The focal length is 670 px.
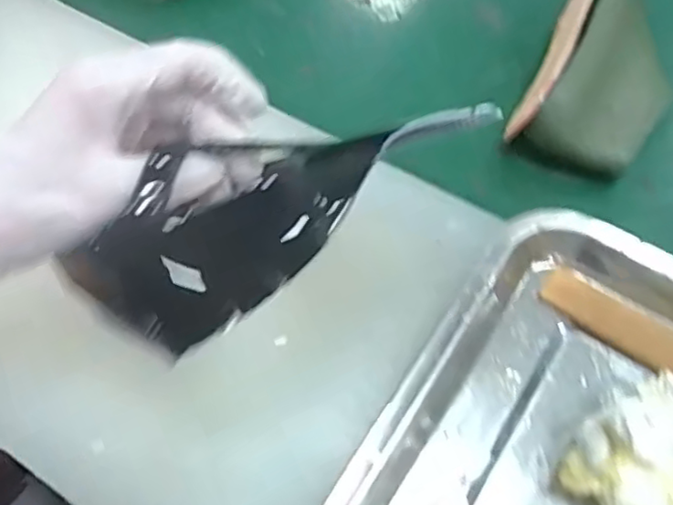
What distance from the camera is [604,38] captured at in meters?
0.43

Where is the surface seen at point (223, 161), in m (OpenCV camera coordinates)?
(-0.050, -0.040, 0.292)

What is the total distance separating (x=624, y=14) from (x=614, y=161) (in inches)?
3.88

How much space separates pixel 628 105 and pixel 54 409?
38.4 cm

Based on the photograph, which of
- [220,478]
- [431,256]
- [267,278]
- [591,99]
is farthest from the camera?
[591,99]

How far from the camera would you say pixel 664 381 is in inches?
11.35

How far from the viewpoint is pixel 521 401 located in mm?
334

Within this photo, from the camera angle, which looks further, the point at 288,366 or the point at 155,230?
the point at 288,366

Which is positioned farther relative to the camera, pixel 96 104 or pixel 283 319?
pixel 283 319

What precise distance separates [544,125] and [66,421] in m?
0.33

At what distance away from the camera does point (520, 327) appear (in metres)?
0.35

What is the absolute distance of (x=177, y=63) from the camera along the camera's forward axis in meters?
0.27

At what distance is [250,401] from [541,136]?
0.25 meters

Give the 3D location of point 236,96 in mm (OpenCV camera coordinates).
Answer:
(-43, -67, 283)

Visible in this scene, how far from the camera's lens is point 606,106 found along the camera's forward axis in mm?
427

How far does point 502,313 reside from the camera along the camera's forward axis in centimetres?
35.3

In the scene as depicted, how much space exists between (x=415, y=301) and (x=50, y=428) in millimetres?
197

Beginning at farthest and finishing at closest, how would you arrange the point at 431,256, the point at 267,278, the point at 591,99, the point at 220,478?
1. the point at 591,99
2. the point at 431,256
3. the point at 220,478
4. the point at 267,278

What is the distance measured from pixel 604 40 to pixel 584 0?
3.7cm

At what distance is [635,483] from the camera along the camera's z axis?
283 mm

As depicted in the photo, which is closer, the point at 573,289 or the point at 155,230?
the point at 155,230

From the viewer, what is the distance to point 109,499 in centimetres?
32.0

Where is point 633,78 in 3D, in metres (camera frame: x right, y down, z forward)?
(0.191, -0.112, 0.431)
